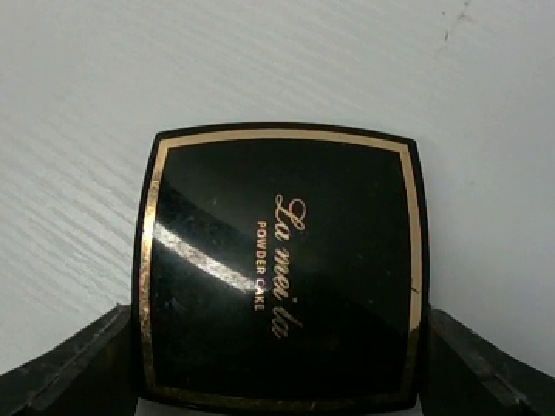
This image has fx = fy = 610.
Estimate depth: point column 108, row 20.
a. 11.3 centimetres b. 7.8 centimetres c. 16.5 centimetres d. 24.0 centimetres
c
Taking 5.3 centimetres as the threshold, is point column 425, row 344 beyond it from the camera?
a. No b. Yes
b
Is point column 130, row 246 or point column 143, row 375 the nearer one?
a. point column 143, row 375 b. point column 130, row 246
a
